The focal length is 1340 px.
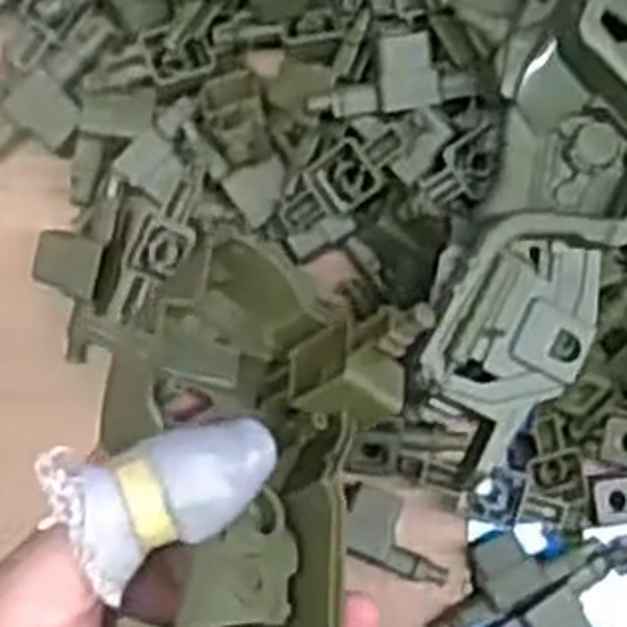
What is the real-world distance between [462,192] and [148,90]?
0.398 feet

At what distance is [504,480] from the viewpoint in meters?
0.48

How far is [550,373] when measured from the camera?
1.368 ft

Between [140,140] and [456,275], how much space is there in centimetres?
14.4

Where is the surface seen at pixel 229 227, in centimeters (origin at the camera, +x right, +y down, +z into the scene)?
(-2.9, -3.0, 48.3)

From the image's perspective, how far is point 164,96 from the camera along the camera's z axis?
494 millimetres

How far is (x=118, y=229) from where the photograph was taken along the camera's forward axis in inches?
19.00

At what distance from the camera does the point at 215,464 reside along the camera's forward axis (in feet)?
0.94

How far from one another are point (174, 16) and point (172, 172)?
0.05 meters

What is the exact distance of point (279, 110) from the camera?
484 millimetres

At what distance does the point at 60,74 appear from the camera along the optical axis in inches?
19.44

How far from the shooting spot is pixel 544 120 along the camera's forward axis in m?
0.44

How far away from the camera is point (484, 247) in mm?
403

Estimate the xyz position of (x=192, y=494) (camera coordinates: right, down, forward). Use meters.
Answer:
(-0.026, 0.039, 0.286)

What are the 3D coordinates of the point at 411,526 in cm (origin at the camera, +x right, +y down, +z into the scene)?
(3.6, 7.8, 48.6)

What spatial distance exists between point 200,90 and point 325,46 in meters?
0.05
